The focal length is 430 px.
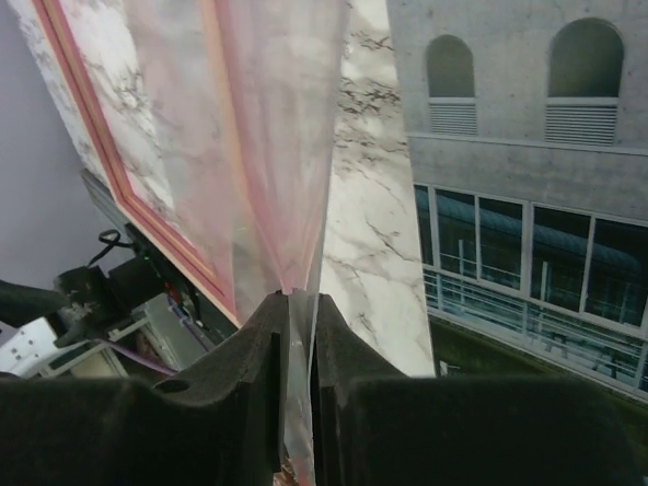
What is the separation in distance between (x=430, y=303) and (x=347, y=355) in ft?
0.364

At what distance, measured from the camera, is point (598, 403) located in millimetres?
33

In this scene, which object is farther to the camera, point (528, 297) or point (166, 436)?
point (528, 297)

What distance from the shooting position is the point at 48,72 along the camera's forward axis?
56.4cm

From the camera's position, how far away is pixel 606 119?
0.351 ft

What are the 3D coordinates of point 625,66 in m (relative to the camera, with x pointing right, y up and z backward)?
(0.070, 0.041, -0.099)

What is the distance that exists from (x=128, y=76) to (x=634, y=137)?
14.04 inches

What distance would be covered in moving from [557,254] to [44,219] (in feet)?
2.723

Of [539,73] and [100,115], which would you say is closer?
[539,73]

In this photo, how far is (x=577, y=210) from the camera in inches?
4.86

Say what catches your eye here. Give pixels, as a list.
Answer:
- clear sheet [284, 198]

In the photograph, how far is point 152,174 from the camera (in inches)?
17.08

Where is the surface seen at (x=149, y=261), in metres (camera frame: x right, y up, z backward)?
(-0.240, -0.025, -0.587)

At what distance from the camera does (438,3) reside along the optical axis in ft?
0.407

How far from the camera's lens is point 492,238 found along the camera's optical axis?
151 millimetres

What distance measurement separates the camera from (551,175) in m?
0.125

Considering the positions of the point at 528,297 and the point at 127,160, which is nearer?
the point at 528,297

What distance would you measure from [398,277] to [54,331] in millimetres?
481
